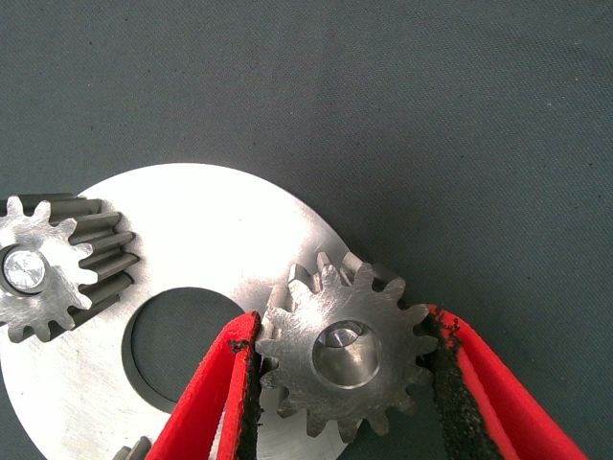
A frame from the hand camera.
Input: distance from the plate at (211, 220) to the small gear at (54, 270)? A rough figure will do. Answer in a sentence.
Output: They're about 0.05 meters apart.
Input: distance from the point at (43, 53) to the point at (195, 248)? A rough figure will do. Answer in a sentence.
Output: They're about 0.09 meters apart.
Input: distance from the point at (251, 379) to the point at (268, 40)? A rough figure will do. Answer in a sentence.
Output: They're about 0.11 meters apart.
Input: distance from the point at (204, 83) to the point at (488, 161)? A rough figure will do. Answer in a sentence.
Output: They're about 0.11 meters apart.
